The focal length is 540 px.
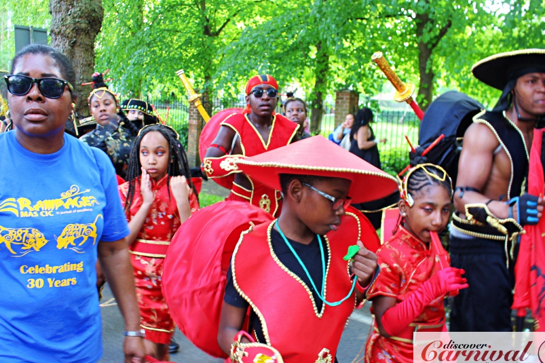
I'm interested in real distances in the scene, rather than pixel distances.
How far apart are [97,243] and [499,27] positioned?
27.3 feet

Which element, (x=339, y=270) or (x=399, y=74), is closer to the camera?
(x=339, y=270)

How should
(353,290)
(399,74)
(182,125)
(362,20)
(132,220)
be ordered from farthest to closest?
(182,125), (399,74), (362,20), (132,220), (353,290)

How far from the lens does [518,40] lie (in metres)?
8.29

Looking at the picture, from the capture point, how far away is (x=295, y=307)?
2222 millimetres

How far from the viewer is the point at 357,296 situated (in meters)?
2.44

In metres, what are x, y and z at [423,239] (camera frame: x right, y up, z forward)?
(0.89, -0.34, 3.19)

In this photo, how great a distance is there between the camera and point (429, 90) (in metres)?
11.1

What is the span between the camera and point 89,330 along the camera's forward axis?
2262mm

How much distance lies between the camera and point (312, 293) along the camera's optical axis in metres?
2.27

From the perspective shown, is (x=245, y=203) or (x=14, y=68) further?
(x=245, y=203)

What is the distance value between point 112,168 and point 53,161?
12.4 inches

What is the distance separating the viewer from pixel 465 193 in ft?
11.3

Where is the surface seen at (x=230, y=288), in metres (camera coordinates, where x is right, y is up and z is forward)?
(-0.18, -0.45, 2.29)

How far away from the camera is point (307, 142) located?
226cm

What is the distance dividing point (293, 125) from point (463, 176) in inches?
89.1

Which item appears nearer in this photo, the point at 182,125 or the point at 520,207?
the point at 520,207

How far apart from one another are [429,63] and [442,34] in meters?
0.59

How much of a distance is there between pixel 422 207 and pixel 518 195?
820 mm

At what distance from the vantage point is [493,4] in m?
8.71

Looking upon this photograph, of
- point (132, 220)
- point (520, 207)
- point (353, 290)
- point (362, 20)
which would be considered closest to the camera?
point (353, 290)

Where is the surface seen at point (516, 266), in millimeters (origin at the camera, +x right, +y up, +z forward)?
(1504, -527, 3325)

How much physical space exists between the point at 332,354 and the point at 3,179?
4.91 ft
